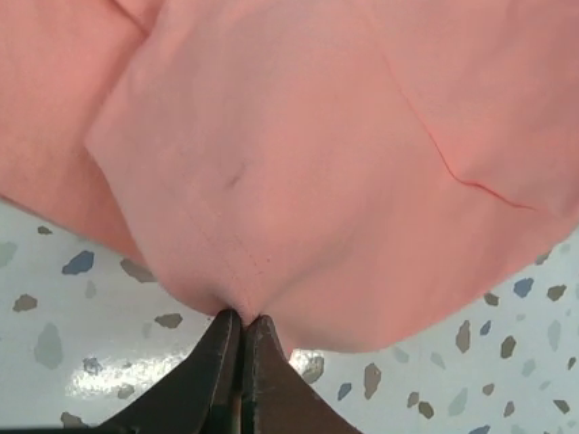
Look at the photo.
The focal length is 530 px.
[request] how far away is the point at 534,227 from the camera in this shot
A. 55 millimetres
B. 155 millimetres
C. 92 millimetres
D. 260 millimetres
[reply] D.
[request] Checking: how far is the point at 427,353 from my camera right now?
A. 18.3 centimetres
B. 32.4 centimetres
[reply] B.
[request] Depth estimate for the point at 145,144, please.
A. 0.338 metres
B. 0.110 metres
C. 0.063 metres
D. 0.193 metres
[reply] D.
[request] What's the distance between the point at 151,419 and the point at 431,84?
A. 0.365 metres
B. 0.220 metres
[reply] B.
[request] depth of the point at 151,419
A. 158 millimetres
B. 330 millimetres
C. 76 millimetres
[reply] C.
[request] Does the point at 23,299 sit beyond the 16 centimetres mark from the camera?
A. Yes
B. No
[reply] A.
